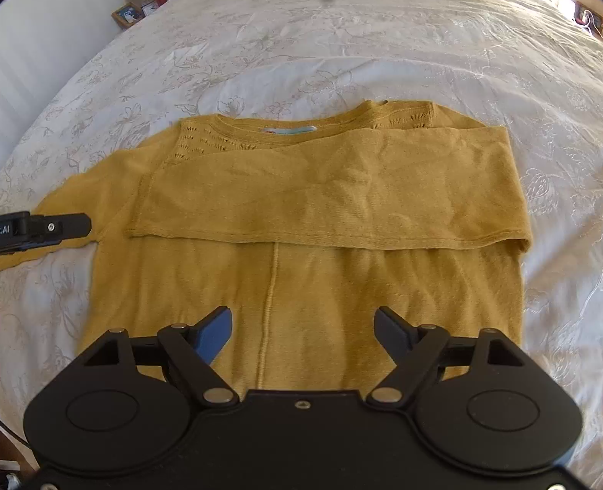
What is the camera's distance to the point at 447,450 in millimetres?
36

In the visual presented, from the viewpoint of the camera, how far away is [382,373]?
162 mm

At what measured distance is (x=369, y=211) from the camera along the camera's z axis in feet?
0.70

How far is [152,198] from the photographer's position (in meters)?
0.27

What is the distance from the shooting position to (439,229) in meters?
0.20

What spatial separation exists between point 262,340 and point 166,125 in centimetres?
30.9

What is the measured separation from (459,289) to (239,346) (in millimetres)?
158

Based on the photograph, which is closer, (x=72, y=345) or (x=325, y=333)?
(x=325, y=333)

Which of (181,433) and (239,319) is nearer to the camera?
(181,433)

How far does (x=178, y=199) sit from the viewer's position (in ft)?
0.85

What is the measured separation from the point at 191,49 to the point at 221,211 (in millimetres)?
461

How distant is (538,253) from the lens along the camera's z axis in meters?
0.18

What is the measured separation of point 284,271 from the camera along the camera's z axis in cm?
20.7

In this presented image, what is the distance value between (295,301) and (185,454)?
15.9 centimetres

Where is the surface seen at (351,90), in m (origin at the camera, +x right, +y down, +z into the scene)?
(0.057, -0.179, 0.291)

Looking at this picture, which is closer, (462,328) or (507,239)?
(462,328)

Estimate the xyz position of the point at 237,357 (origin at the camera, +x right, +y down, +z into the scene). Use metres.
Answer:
(-0.044, 0.076, 0.180)
